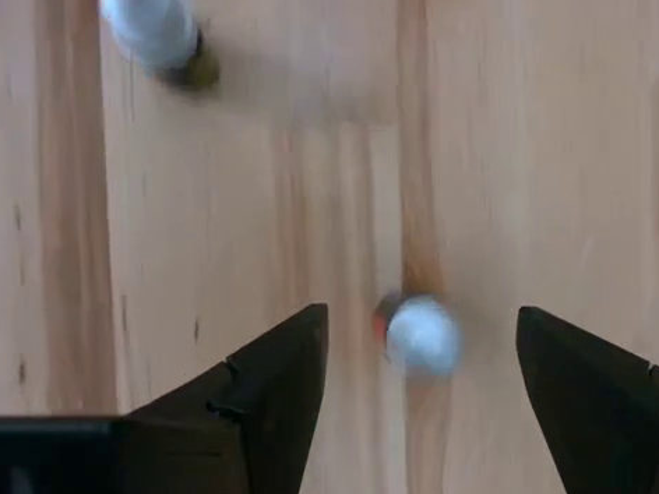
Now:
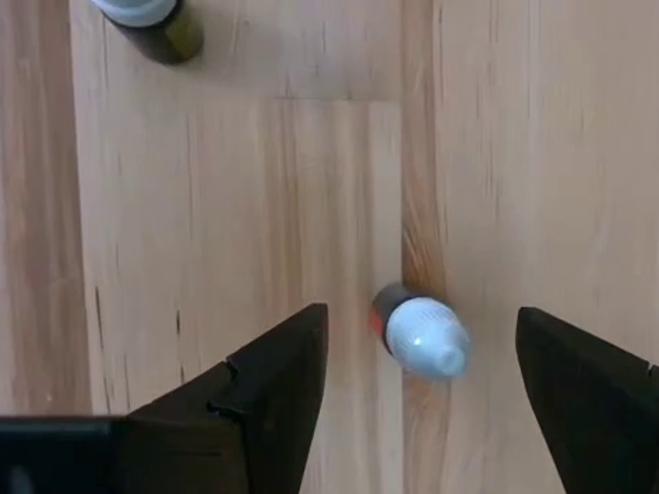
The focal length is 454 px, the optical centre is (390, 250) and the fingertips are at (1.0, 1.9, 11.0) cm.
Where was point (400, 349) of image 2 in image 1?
[400, 353]
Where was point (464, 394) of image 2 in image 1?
[463, 395]
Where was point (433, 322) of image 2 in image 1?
[431, 327]
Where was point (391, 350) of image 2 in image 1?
[392, 354]
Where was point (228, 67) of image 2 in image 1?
[242, 97]
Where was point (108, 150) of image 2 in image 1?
[133, 174]
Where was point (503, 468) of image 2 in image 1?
[502, 469]
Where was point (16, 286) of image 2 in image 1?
[50, 297]
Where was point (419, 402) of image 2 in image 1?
[420, 405]
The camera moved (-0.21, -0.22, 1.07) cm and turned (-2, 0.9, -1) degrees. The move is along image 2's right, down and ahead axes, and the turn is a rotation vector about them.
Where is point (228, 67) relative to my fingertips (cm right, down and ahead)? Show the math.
In image 1: (242, 97)
Lens distortion: small
Corrected for the turn = (242, 97) rotated by (2, -0.9, 1) degrees = (235, 76)
Shift in y = 76 - 67 = 9 px, too small to triangulate
Depth by eye ≈ 12.4 cm
Right of the camera = (x - centre x) * depth / focal length = (228 - 390) * 12.4 / 454 = -4.4 cm
Down from the camera = (y - centre y) * depth / focal length = (67 - 250) * 12.4 / 454 = -5.0 cm
Offset = (right, down, depth) - fingertips = (-4.4, -5.0, 12.4) - (1.0, 1.9, 11.0) = (-5.4, -6.9, 1.4) cm
Between the fingers? no
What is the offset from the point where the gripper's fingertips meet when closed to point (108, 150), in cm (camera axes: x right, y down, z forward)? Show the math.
In image 1: (133, 174)
Lens distortion: small
Corrected for the turn = (133, 174) rotated by (2, -0.9, 1) degrees = (123, 152)
Shift in x = 123 - 108 = 15 px
Pixels from centre = 123 - 390 = -267 px
Depth = (focal length * move right - pixels from centre * move ahead) / shift = (454 * (-0.21) - (-267) * 1.07) / 15 = (-95.34 - (-285.69)) / 15 = 190.35 / 15 = 12.7 cm
Right of the camera ≈ -8.0 cm
Down from the camera ≈ -2.9 cm
Offset = (right, down, depth) - fingertips = (-8.0, -2.9, 12.7) - (1.0, 1.9, 11.0) = (-9.0, -4.8, 1.7) cm
Between the fingers? no
